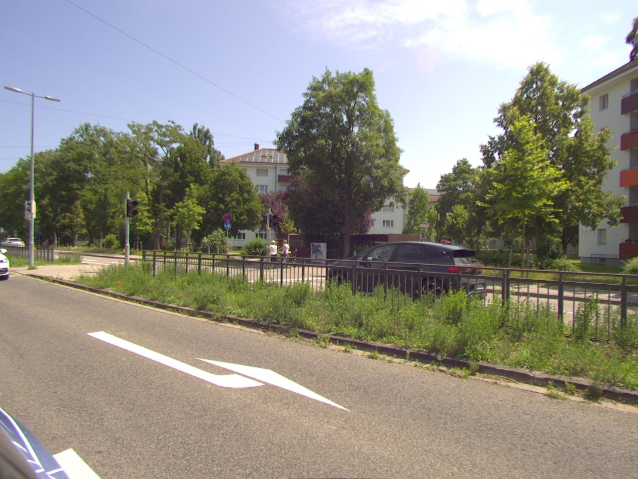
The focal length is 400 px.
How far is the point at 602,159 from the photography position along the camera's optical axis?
21484 millimetres

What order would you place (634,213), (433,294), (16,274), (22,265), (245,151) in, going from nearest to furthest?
(433,294), (16,274), (22,265), (634,213), (245,151)

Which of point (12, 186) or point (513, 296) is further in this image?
point (12, 186)

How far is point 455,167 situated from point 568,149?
58.7 metres

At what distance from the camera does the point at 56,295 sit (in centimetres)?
958

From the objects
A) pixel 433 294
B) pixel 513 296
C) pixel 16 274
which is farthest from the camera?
pixel 16 274

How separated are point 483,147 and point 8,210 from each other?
299 ft

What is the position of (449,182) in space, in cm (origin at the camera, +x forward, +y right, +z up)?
(7372, 2460, 1037)

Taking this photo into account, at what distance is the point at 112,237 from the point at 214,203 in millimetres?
21326

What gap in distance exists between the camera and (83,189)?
195ft

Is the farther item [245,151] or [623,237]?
[245,151]

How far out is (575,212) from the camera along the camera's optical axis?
19.2 m

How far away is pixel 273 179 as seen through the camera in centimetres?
6789

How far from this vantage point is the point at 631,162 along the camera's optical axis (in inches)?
1121

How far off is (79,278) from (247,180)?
33.0 meters

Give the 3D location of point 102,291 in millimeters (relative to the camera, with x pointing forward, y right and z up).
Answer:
(10005, -5280, -1236)

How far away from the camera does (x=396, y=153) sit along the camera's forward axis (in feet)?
94.7

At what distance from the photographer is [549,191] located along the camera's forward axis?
14.5 metres

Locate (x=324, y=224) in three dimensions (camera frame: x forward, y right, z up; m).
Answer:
(28.59, 0.42, 1.09)

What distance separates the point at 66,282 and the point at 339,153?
2194 centimetres

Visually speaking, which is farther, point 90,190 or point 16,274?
point 90,190

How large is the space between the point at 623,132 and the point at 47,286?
35.9m

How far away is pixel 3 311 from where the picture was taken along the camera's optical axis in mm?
7693
